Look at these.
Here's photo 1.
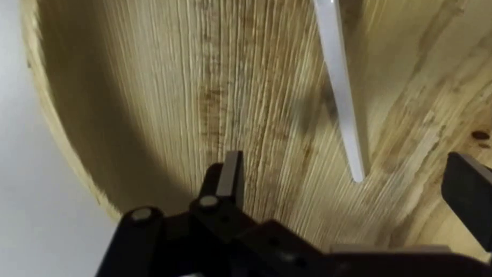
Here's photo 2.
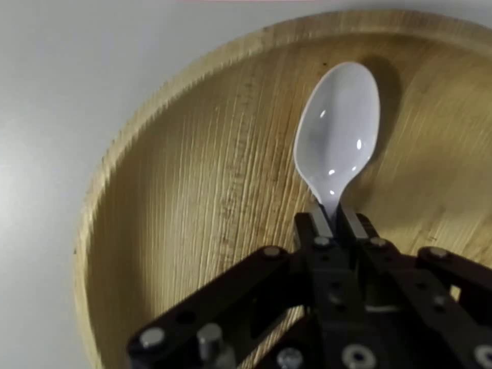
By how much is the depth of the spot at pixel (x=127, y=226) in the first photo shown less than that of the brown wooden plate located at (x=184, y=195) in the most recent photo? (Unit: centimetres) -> 6.8 cm
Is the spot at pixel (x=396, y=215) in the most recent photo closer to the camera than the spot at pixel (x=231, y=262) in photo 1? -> No
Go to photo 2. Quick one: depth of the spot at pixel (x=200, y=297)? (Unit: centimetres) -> 9.8 cm
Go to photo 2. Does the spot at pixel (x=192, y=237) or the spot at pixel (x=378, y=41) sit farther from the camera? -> The spot at pixel (x=192, y=237)
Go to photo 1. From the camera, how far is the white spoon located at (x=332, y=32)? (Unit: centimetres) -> 14.5 cm
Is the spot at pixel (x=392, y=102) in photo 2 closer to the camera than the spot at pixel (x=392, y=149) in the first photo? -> Yes
